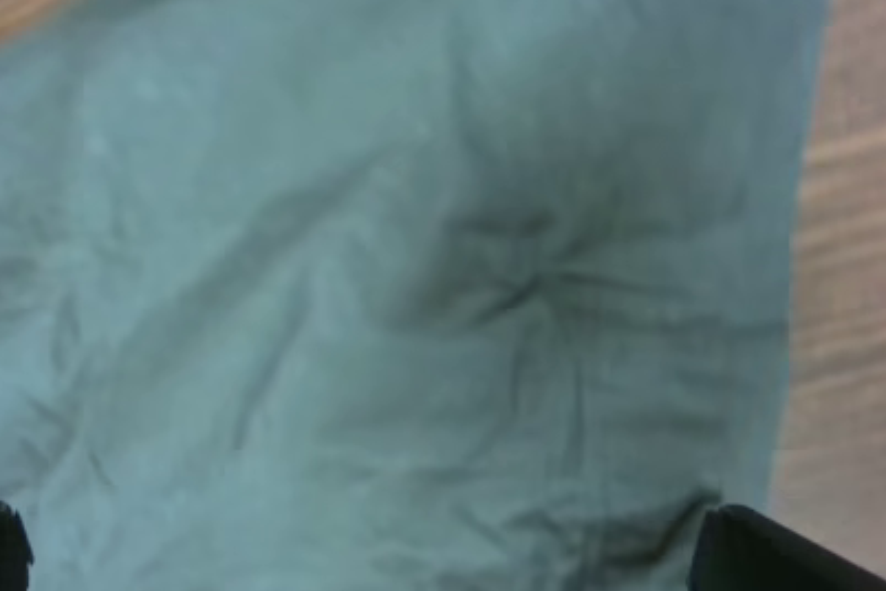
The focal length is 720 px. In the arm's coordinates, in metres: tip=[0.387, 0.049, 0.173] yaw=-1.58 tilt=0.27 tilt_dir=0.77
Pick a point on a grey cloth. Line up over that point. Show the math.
Grey cloth: pixel (285, 278)
Where the gripper would land: (456, 259)
Gap right in the image ≈ -0.068 m
Gap up in the image ≈ -0.012 m
Image right, in the arm's axes = (cos(yaw), sin(yaw)) = (cos(-1.58), sin(-1.58)) = (-0.009, -1.000)
Image up, in the arm's axes = (-sin(yaw), cos(yaw)) = (1.000, -0.009)
Move = gap right · image right + gap up · image up = -0.068 · (-0.009, -1.000) + (-0.012) · (1.000, -0.009) = (-0.011, 0.068) m
Target = tip + move = (0.387, 0.049) + (-0.011, 0.068) = (0.376, 0.117) m
Distance to move = √((-0.011)² + 0.068²) = 0.069 m
Lined up already (within 0.02 m)? 0.069 ≥ 0.02, so no
